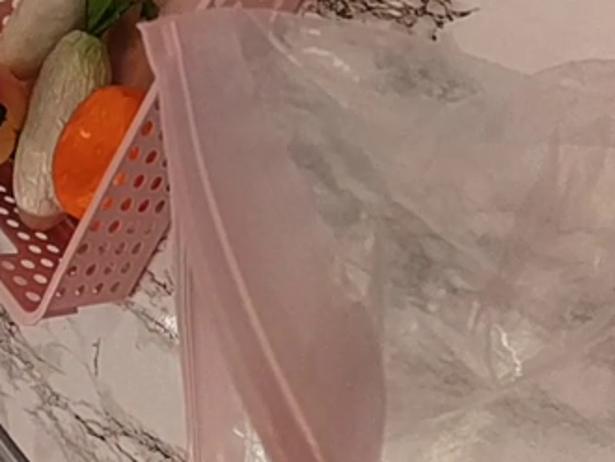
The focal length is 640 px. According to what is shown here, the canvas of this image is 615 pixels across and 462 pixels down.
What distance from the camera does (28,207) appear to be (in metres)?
0.386

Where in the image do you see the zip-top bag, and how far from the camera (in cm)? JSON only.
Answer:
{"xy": [552, 235], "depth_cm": 30.8}

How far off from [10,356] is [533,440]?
37.4 cm

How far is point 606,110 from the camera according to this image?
0.292m

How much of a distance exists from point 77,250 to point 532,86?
0.248 metres

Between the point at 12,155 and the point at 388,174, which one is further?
the point at 12,155

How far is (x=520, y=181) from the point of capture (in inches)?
12.38

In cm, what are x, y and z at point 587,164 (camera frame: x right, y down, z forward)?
(14.1, -3.1, 30.1)

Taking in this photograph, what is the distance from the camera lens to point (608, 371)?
11.60 inches

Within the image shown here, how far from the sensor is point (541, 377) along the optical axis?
306mm

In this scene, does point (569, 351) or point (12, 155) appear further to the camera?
point (12, 155)

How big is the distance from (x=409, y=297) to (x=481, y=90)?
11.2 cm

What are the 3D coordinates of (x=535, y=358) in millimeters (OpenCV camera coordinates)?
(114, 66, 307)

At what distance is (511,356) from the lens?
310 mm

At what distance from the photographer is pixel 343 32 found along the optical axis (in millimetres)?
343

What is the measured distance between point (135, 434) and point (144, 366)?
49 millimetres

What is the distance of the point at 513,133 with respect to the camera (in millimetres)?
315

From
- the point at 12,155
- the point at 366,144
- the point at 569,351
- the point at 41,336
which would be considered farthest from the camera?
the point at 41,336
